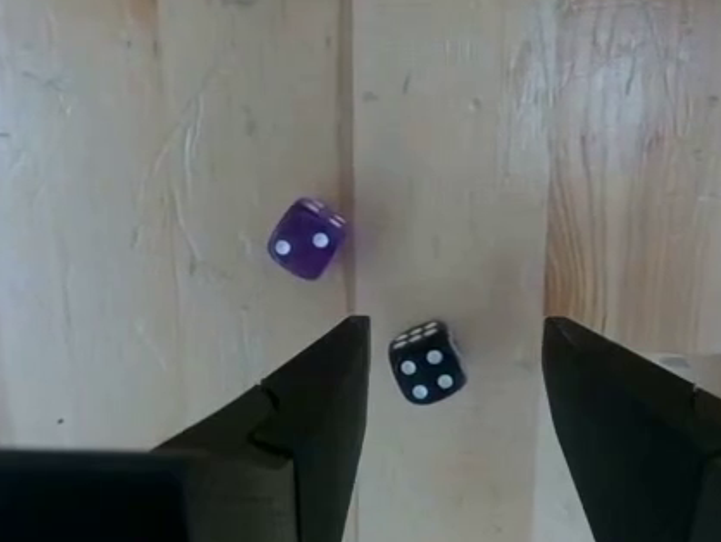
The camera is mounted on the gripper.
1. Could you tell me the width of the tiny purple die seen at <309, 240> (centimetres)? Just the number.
1.3
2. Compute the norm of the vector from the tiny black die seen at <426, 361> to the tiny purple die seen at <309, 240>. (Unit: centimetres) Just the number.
3.7
